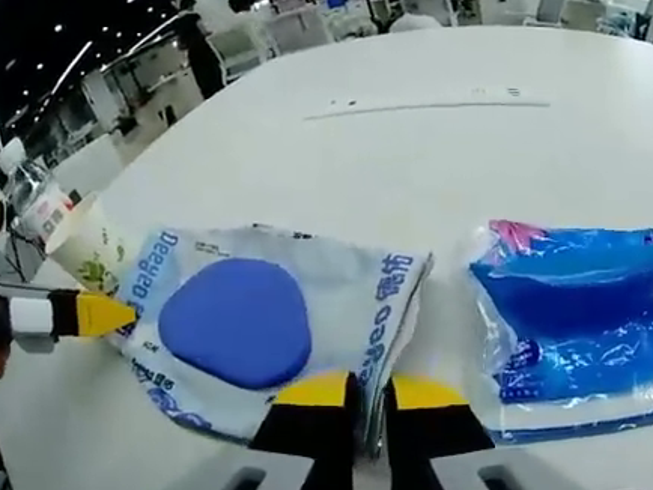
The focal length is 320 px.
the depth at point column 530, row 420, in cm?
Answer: 9.1cm
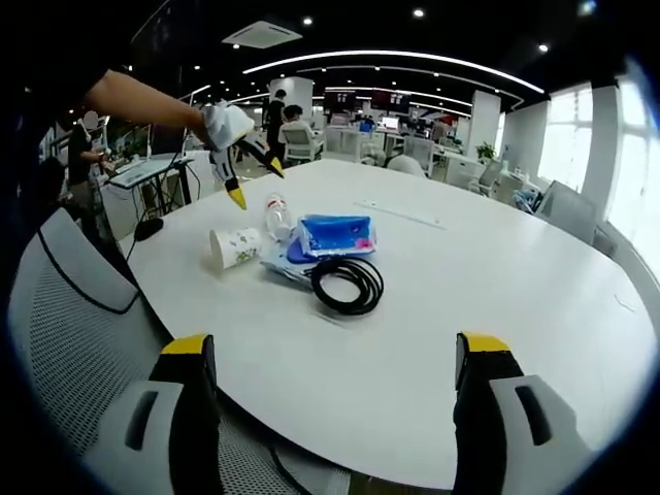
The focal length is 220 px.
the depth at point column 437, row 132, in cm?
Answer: 473.0cm
